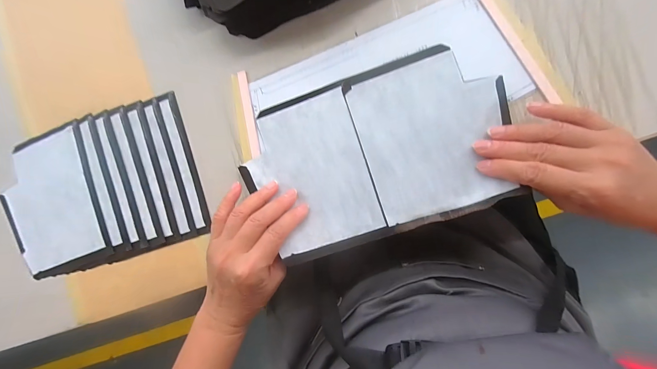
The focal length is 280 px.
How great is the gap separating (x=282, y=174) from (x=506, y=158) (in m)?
0.22

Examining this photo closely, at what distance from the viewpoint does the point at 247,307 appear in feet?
0.89

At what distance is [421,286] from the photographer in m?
0.32

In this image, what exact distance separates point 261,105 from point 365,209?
0.536ft

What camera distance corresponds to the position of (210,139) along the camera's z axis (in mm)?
322

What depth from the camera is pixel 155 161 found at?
12.94 inches

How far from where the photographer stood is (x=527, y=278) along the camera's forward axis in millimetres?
346

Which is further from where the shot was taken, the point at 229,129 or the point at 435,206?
the point at 229,129

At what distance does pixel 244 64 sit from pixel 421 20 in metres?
0.20

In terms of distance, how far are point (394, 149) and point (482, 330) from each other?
186mm

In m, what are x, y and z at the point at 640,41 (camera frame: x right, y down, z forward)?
(0.287, -0.132, 0.259)

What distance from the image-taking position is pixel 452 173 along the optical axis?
0.934ft

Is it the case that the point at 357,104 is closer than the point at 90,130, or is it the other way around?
the point at 357,104

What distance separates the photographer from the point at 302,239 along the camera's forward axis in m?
0.29

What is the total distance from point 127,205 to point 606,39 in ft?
1.73

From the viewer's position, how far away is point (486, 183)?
27.5 cm

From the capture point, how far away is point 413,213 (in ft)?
0.95

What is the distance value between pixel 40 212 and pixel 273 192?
1.011 ft

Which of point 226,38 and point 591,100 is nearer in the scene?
point 591,100

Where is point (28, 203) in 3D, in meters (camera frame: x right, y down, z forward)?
(-0.377, 0.024, 0.355)

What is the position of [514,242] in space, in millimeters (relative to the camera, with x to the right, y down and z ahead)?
(248, 78, 377)
